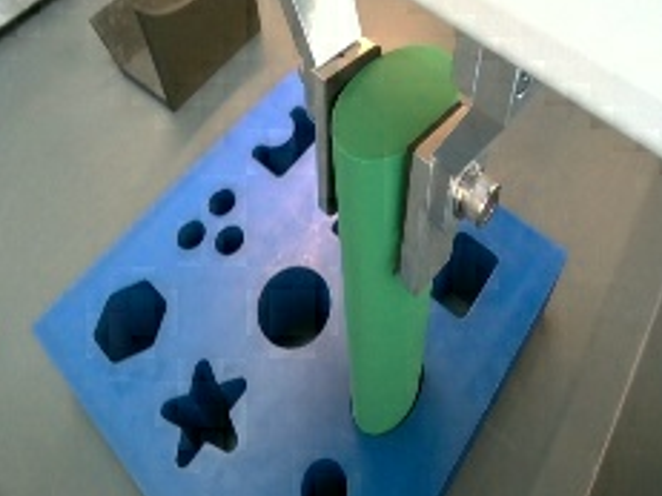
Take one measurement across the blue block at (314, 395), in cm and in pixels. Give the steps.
Physical span ≈ 22.9 cm
Edge pixels: (101, 261), (447, 479)
Span in pixels = sqrt((447 - 101)^2 + (479 - 261)^2) = 409 px
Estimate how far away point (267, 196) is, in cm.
29.6
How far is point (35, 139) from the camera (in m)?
0.41
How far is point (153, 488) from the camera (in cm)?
21.9
